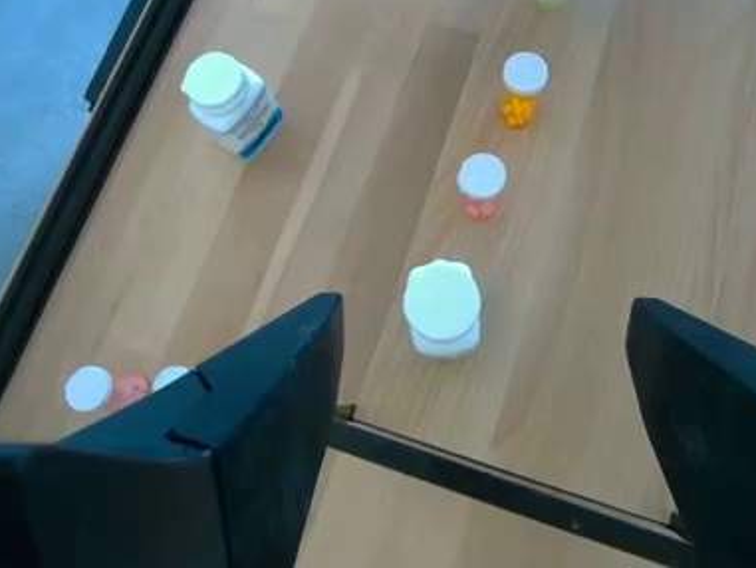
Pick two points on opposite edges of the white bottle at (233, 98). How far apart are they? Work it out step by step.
True span ≈ 4.9 cm
Edges: (206, 126), (257, 76)
Apparent span = sqrt((257 - 206)^2 + (126 - 76)^2) = 71 px
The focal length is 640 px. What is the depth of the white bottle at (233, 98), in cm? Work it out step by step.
Distance = focal length * true span / apparent span = 640 * 4.9 / 71 = 44.2 cm
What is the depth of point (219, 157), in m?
0.50
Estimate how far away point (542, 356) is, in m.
0.40
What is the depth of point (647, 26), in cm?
46.3
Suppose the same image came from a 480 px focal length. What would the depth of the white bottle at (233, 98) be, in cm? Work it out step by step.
Distance = focal length * true span / apparent span = 480 * 4.9 / 71 = 33.1 cm
